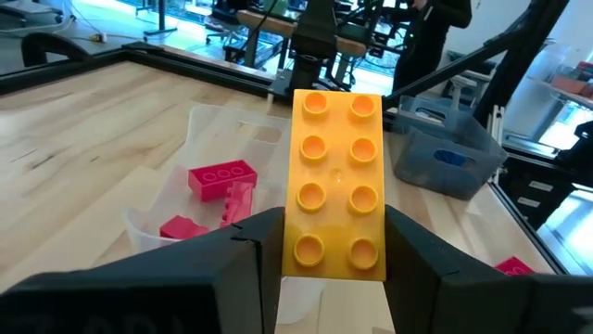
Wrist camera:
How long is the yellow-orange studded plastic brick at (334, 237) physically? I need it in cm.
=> 6.3 cm
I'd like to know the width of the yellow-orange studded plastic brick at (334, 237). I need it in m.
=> 0.031 m
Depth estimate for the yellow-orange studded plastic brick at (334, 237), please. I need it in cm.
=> 9.2 cm
